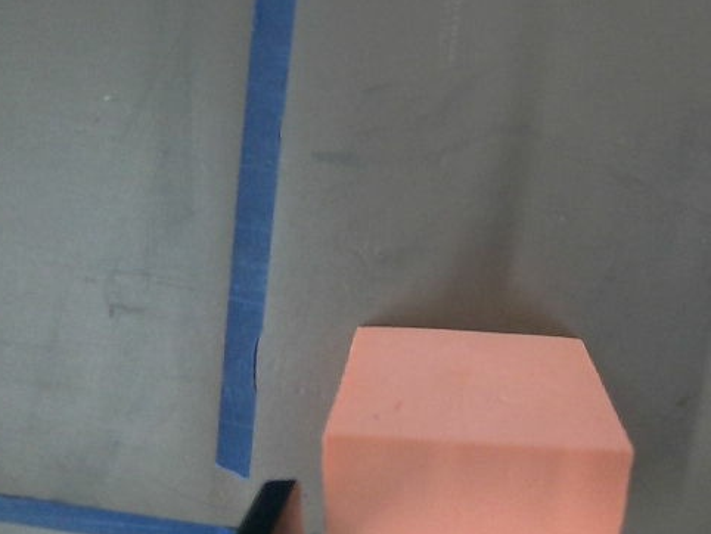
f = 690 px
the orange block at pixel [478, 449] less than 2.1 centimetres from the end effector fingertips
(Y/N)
N

